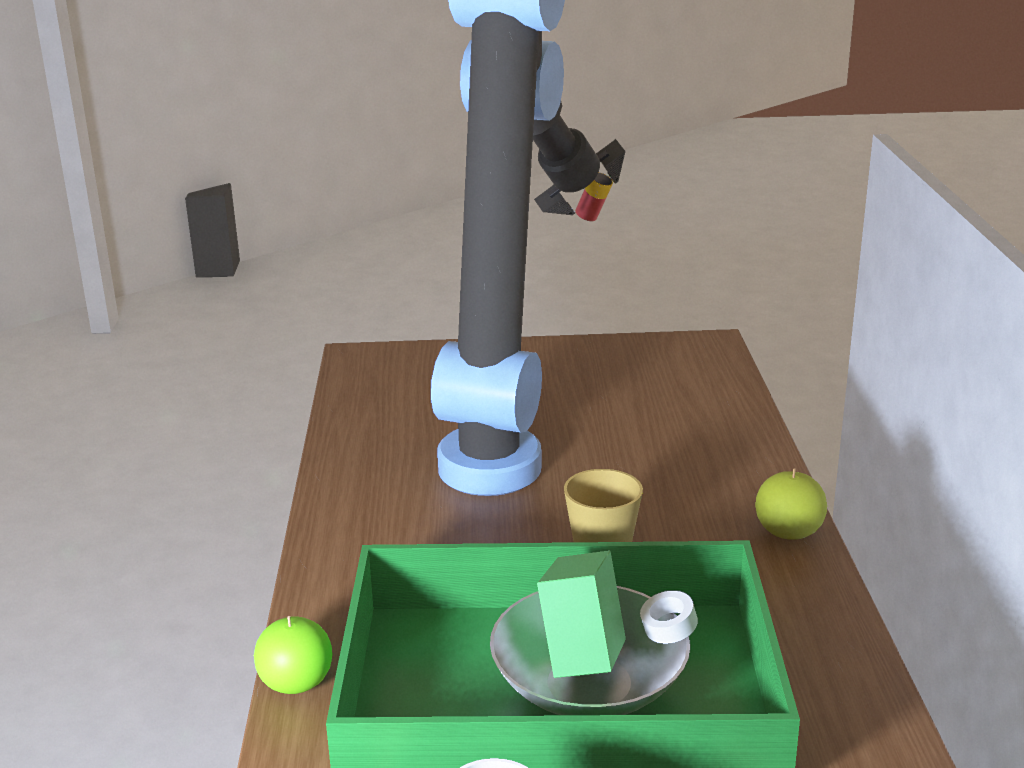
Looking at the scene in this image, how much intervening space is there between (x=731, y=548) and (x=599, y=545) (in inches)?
5.07

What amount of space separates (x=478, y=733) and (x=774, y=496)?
0.48 metres

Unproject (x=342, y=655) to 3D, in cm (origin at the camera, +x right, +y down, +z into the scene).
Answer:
(-14.7, 23.5, 112.3)

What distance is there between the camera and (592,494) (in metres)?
1.40

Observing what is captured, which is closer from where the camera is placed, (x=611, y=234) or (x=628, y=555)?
(x=628, y=555)

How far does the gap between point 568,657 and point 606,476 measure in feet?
0.97

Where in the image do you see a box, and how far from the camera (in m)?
(582, 614), 1.129 m

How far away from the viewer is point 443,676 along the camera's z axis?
3.960ft

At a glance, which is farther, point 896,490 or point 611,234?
point 611,234

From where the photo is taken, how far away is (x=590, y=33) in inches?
185.65

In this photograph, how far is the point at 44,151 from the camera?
137.22 inches

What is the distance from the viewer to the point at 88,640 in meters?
2.31

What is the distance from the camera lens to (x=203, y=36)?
3691 millimetres

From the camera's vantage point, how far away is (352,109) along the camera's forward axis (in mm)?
4117

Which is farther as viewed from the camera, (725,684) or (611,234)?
(611,234)

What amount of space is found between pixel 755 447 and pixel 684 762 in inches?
23.69

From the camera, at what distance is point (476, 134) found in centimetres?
140.5

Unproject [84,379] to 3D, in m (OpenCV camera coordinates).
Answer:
(-1.080, -0.011, 3.280)
